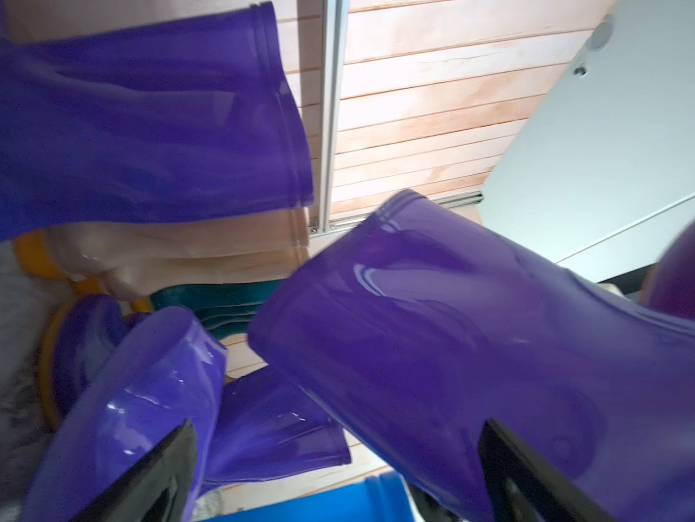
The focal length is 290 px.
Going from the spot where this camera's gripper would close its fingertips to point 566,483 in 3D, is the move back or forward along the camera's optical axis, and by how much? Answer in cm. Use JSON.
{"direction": "back", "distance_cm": 2.8}

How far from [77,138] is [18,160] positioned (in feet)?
0.114

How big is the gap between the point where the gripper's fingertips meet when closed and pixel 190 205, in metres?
0.170

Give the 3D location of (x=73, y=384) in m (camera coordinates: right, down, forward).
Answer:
(-0.246, 0.103, 0.251)

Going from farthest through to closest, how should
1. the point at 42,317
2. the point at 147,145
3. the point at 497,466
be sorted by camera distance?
1. the point at 42,317
2. the point at 147,145
3. the point at 497,466

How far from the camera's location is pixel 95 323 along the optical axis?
27.5 cm

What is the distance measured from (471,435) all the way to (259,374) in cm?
31.0

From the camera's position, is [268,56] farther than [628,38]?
No

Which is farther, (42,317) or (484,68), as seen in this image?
(484,68)

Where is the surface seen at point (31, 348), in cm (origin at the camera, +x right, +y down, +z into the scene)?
(-28.6, 7.3, 25.2)

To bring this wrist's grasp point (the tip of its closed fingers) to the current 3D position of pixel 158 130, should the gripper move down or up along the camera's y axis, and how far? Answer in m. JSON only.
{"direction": "up", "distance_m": 0.130}

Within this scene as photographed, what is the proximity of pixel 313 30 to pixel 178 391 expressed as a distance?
46.6 cm

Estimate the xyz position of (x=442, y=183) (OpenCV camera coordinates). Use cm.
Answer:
(29.7, -22.6, 93.4)

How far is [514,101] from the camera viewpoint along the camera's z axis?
0.709 m

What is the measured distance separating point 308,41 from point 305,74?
48mm

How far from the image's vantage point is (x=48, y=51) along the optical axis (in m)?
0.185

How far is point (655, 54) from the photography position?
51.28 inches

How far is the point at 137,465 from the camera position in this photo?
7.2cm

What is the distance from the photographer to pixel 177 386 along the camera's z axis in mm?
224

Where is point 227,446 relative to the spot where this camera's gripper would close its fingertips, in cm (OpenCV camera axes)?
(-14.1, 15.6, 24.7)

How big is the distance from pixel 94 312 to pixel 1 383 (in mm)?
77

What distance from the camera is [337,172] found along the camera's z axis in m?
0.729

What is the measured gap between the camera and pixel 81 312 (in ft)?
0.905

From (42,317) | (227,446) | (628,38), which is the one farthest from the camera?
(628,38)

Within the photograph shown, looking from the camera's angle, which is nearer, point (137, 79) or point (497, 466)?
point (497, 466)

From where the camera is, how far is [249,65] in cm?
21.6

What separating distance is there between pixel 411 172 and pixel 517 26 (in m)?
0.356
